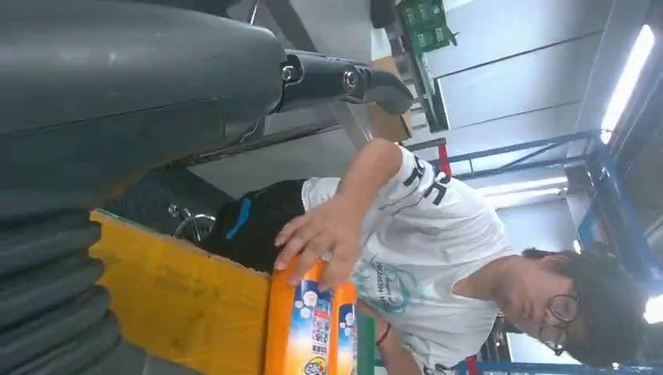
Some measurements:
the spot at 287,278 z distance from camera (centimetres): 43.8
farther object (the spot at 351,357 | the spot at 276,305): spot at 351,357
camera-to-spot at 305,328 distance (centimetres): 41.6
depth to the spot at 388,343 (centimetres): 87.7
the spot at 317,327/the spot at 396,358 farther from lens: spot at 396,358
